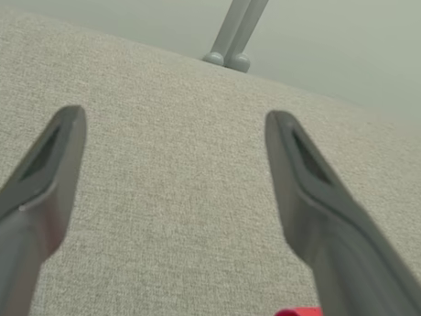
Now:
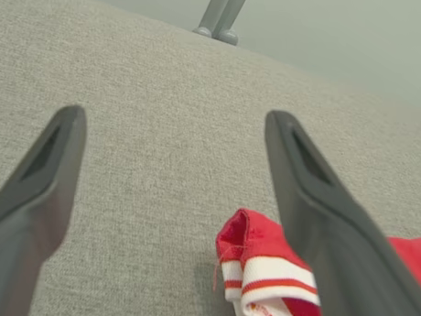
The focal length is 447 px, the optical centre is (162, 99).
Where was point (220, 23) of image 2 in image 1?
[231, 48]
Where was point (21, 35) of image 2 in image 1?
[38, 77]
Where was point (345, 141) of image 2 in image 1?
[365, 173]
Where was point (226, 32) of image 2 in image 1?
[238, 56]
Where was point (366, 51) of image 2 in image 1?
[380, 71]
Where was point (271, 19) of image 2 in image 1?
[282, 42]
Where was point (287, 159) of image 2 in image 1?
on the gripper
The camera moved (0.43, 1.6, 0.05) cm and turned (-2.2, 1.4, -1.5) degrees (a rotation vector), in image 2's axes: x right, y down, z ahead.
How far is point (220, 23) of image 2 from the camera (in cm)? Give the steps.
In image 1: (231, 48)
Lens distortion: small
Without the rotation = (231, 48) rotated by (2.2, -1.4, 1.5) degrees = (222, 32)
Parallax in y = 32 - 23 = 9 px, too small to triangulate
Depth ≈ 79.8 cm
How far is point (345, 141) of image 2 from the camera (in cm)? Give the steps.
In image 1: (365, 173)
Lens distortion: small
Without the rotation = (365, 173) rotated by (2.2, -1.4, 1.5) degrees = (349, 160)
Parallax in y = 160 - 141 = 19 px
Pixels from centre = 160 - 99 = 61 px
Depth = (focal length * move down - pixels from centre * move ahead) / parallax = (447 * 1.6 - 61 * 0.05) / 19 = (715.2 - 3.05) / 19 = 712.15 / 19 = 37.5 cm
